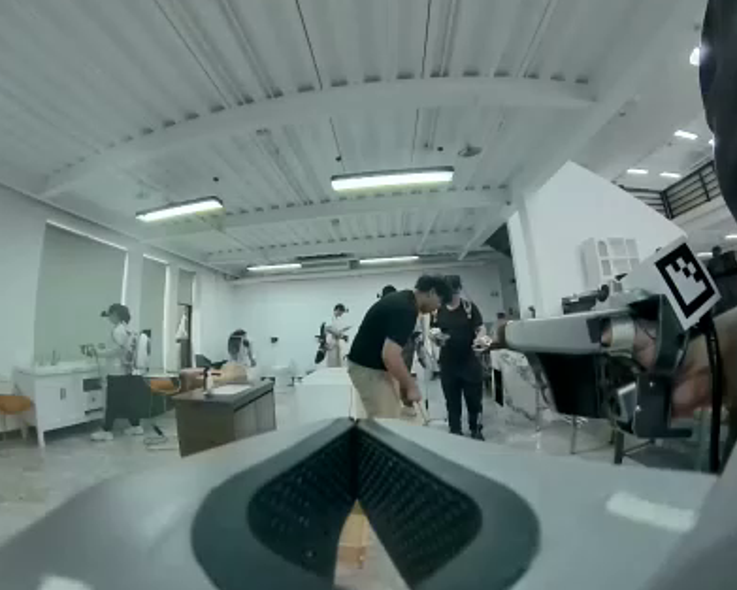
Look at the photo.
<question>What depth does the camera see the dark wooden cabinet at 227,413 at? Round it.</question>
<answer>Approx. 165 cm</answer>
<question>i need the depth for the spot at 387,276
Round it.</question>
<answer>Approx. 540 cm</answer>
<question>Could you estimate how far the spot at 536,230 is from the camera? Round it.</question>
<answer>Approx. 298 cm</answer>
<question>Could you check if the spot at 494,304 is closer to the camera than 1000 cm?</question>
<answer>Yes</answer>
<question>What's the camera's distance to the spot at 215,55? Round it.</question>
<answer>Approx. 129 cm</answer>
